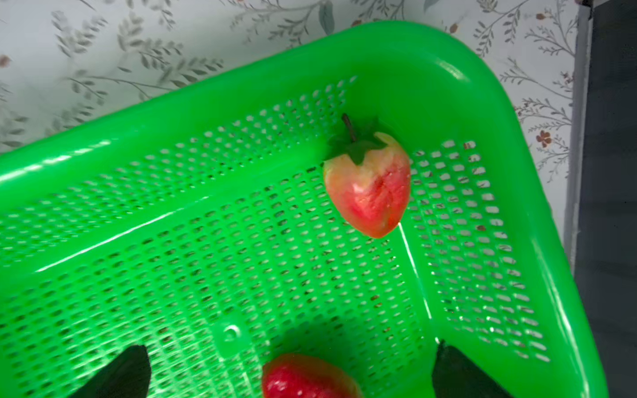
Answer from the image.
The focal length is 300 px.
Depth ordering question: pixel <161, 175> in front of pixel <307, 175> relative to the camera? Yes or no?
yes
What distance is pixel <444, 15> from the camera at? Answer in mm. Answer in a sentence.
It's about 263 millimetres away.
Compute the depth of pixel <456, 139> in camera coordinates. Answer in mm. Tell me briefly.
Maybe 179 millimetres.
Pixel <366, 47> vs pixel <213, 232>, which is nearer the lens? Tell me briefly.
Closer: pixel <366, 47>
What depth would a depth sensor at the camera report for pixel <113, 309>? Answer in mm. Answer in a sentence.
It's roughly 202 millimetres from the lens.
